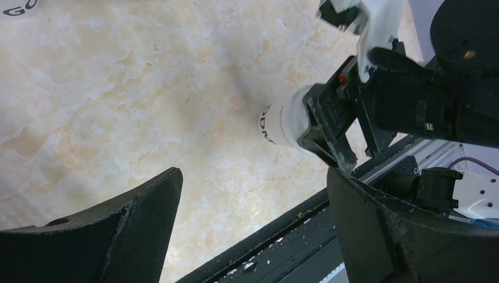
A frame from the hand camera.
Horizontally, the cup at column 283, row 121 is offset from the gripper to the right.
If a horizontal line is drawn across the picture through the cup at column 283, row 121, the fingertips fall below it.
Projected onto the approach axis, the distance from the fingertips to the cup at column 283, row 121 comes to 6 inches.
